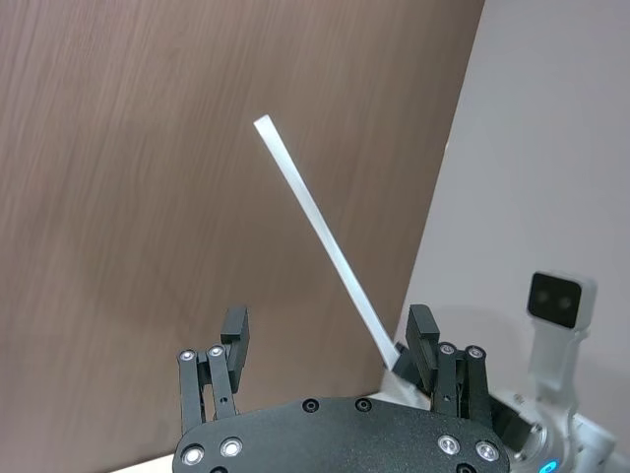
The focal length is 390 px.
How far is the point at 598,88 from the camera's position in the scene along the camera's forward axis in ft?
2.276

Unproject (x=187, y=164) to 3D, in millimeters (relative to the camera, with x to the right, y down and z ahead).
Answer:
(-138, -81, 423)

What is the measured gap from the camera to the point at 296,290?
0.601m

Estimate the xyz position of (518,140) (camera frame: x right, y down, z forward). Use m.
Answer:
(0.409, -0.196, 0.770)

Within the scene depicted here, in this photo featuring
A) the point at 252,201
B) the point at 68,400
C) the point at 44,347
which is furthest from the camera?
the point at 252,201

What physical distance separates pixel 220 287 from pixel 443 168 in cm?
59.4

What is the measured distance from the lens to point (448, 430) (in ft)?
0.368

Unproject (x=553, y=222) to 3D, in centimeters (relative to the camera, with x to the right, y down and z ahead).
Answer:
(44.5, -3.0, 71.4)

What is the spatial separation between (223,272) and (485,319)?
54.9 centimetres

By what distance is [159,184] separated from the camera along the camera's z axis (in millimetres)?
405

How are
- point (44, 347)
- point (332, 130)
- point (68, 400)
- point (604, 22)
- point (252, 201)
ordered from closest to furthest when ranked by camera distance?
point (44, 347)
point (68, 400)
point (252, 201)
point (332, 130)
point (604, 22)

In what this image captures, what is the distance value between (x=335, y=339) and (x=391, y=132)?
0.389 m

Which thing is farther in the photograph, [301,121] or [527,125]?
[527,125]

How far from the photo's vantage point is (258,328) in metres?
0.559

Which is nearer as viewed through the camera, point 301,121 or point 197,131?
point 197,131

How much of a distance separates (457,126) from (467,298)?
0.375 meters

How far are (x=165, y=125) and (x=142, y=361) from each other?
260mm

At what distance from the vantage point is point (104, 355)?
15.76 inches

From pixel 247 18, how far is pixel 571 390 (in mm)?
494

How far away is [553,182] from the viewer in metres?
0.721

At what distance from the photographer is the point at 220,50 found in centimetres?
42.4

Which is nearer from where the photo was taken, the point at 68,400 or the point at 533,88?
the point at 68,400

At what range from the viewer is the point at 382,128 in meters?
0.677
